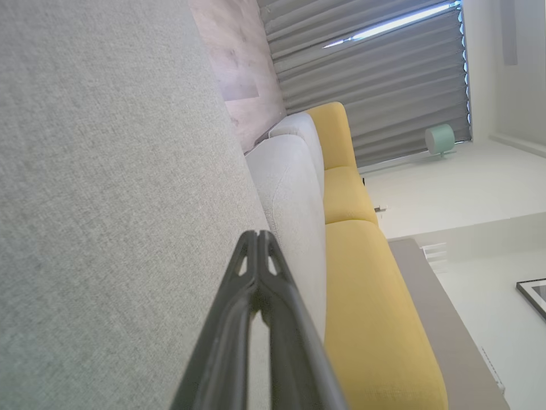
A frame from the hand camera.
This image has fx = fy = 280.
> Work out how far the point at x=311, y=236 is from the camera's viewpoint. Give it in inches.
36.1
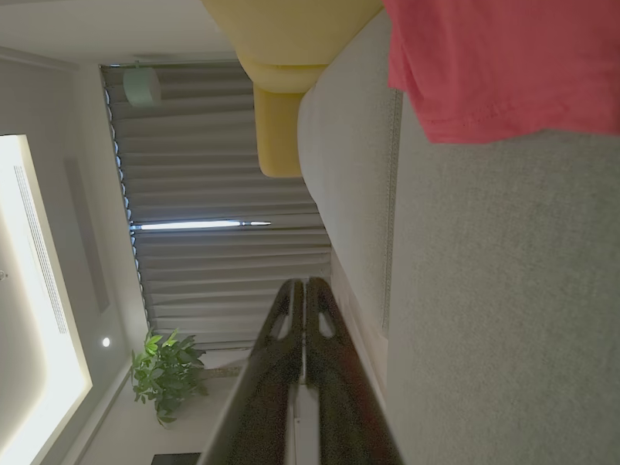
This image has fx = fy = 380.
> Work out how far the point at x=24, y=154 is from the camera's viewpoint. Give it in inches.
105.9
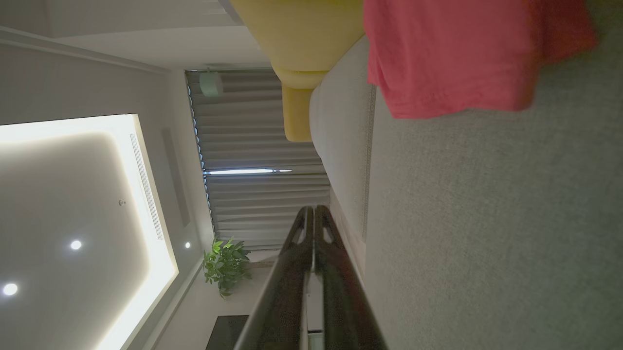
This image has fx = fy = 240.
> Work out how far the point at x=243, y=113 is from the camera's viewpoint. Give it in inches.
136.9
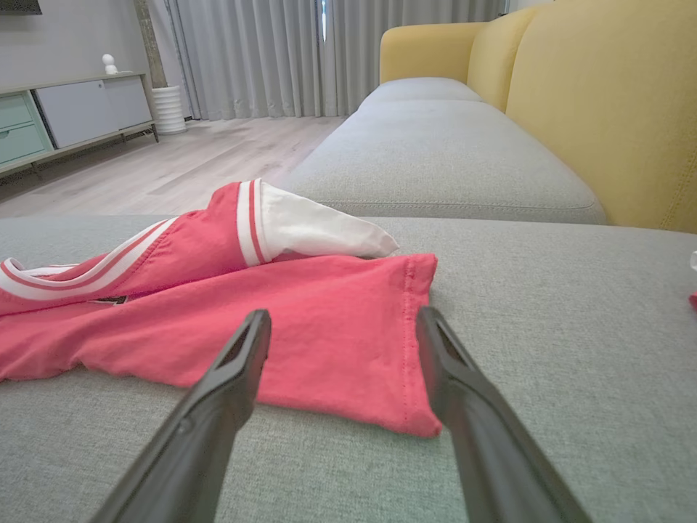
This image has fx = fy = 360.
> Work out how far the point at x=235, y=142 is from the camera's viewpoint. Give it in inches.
104.8
